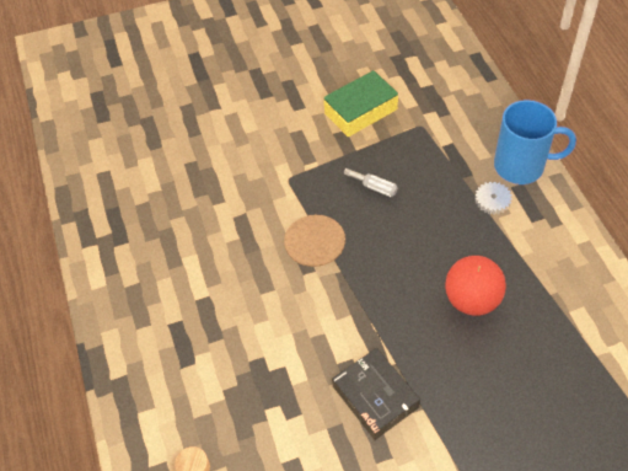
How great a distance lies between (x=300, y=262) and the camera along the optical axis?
3.801ft

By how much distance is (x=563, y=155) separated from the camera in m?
1.21

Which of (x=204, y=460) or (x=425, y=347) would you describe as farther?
(x=425, y=347)

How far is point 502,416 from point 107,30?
961 mm

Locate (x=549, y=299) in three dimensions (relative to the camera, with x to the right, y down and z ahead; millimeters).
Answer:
(329, 89, 1106)

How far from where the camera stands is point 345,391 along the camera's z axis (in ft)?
3.34

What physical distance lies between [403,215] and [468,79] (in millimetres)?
311

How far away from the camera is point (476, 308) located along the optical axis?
3.457ft

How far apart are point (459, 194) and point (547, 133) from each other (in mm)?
163

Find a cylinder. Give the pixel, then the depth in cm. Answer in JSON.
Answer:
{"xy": [192, 465], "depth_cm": 98.6}

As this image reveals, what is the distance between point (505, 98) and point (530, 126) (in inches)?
4.74

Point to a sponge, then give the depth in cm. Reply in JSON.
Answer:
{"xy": [360, 102], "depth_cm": 128.4}

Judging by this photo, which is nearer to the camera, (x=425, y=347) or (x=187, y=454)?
(x=187, y=454)

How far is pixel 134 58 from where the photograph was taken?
142.2 cm

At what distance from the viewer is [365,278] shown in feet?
3.75

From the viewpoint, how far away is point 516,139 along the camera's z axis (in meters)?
1.15

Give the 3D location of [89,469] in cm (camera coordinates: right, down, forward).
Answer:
(-46.3, 48.3, 172.0)

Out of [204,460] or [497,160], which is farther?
[497,160]

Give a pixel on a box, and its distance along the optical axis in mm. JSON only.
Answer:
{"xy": [375, 394], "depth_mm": 1014}

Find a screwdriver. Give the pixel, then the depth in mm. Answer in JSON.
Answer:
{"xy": [374, 182], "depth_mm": 1214}

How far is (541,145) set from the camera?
1.15 m
